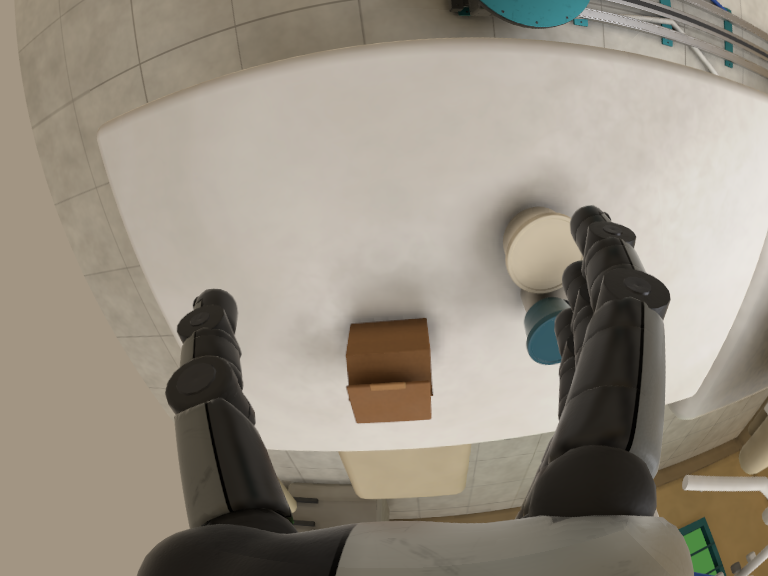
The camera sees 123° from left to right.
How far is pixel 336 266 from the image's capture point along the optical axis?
54.5 cm

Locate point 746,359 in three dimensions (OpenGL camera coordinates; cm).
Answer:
(176.1, -34.7, -106.7)

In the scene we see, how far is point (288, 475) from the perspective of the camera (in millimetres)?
2515

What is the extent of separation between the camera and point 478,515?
9.441 feet

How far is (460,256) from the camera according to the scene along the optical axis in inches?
20.91

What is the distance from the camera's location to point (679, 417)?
1.349 m

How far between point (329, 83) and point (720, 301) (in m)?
0.910

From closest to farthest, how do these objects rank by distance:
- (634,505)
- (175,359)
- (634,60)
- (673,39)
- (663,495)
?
(634,505), (634,60), (673,39), (175,359), (663,495)

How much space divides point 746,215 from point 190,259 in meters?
1.081

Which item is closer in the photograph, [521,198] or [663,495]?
[521,198]

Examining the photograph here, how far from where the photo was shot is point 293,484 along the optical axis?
2525mm

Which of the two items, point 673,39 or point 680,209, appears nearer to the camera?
point 680,209

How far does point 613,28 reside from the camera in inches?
35.31

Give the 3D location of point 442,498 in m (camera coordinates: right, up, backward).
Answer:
(0.504, -1.814, -2.684)

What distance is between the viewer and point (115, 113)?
1.096 meters

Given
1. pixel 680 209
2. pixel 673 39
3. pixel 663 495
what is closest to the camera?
pixel 680 209

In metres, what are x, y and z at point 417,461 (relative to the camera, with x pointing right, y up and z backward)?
(0.128, -0.662, -1.249)

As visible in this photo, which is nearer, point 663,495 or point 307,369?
point 307,369

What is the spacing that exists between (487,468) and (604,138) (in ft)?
8.445

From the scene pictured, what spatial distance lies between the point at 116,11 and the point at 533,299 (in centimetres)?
178.7

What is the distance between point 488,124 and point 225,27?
1147 mm

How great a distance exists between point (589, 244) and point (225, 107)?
48.3cm

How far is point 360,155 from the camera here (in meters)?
0.453
